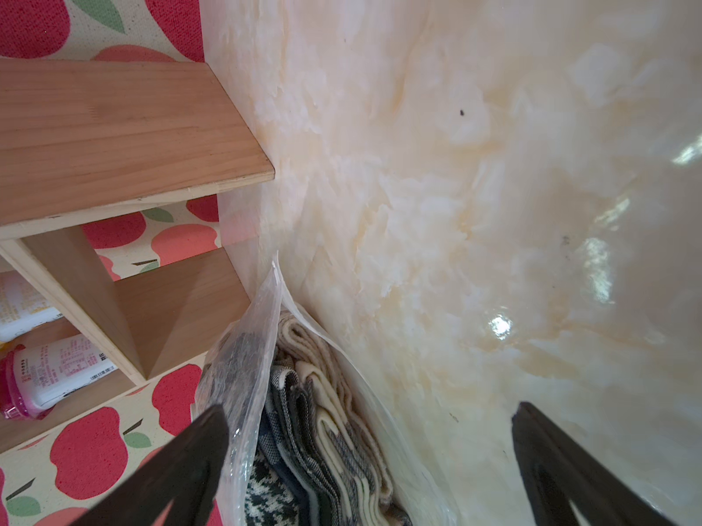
Is the point at (x=62, y=130) out past 0.16 m from the camera?
(A) No (B) Yes
B

From the camera's point of view, which is nearer: the point at (x=166, y=347) or the point at (x=470, y=318)?
(A) the point at (x=166, y=347) (B) the point at (x=470, y=318)
B

how about the point at (x=667, y=40), is it farther than 0.03 m from the camera
(A) Yes (B) No
A

Which of these is closer to the viewer: the point at (x=431, y=243) or the point at (x=555, y=435)?
(A) the point at (x=431, y=243) (B) the point at (x=555, y=435)
B

What's the depth to the point at (x=268, y=209)?
(A) 0.66 m (B) 0.37 m
B

